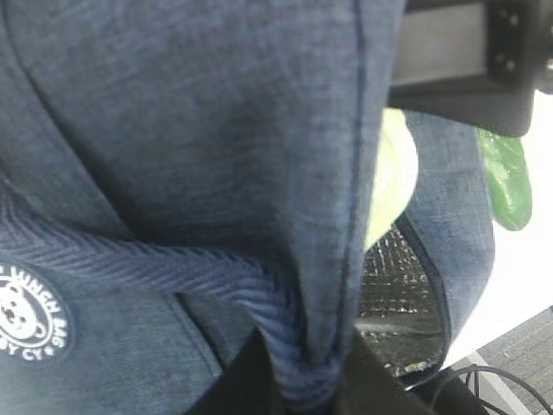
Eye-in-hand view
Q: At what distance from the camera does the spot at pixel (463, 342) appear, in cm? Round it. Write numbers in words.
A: Thirty-eight centimetres
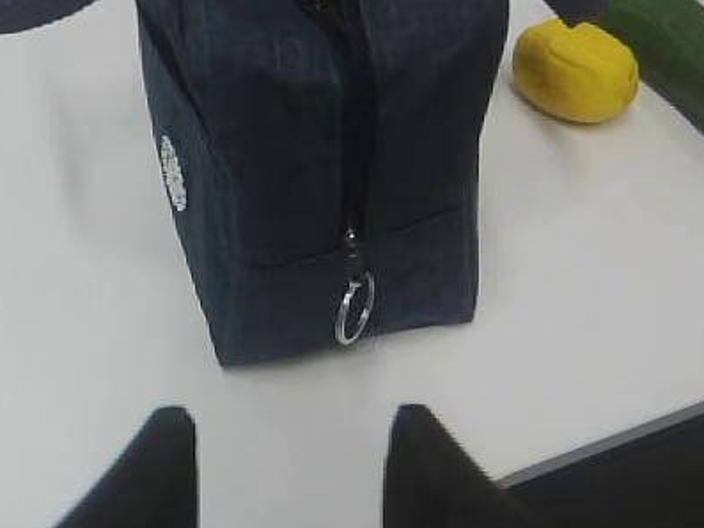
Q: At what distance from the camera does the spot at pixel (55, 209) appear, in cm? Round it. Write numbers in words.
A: Forty centimetres
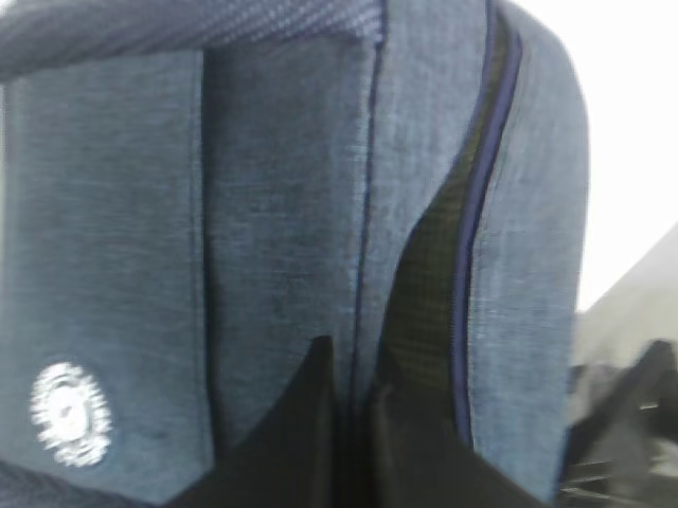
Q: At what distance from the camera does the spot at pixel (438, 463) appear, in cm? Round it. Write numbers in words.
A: Seven centimetres
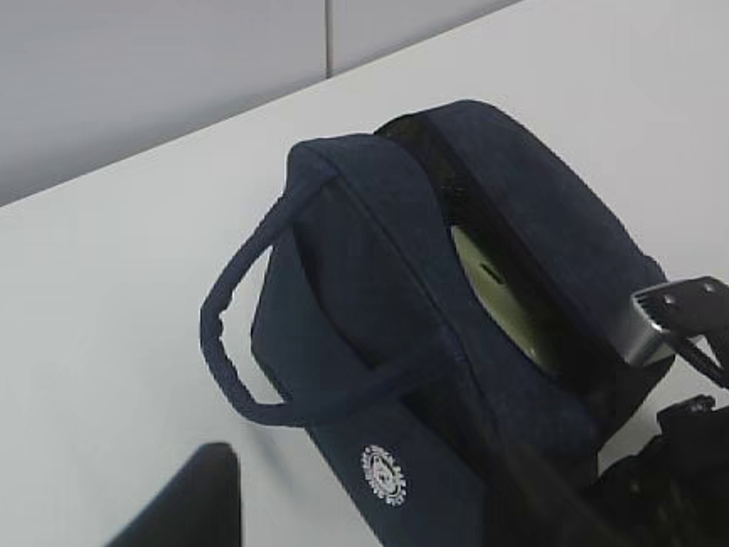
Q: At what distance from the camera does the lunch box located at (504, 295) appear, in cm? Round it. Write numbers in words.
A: Forty centimetres
